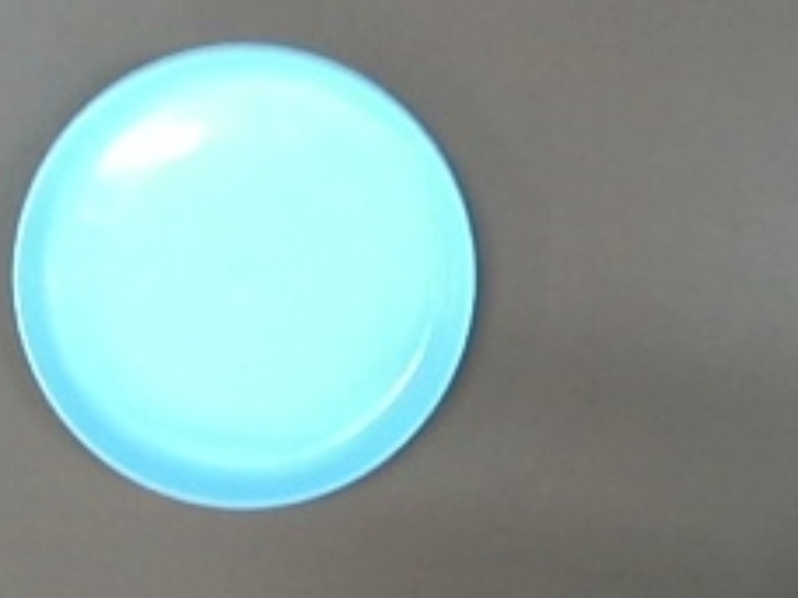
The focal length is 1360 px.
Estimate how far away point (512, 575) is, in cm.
57.6
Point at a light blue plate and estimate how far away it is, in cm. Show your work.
Location: (246, 243)
Endpoints: (245, 47), (245, 508)
Span in the image = 508 - 47 = 461 px
True span: about 18.7 cm
Depth = focal length * true span / span in the image = 1360 * 18.7 / 461 = 55.2 cm
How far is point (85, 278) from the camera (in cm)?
55.8
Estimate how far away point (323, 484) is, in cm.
55.6
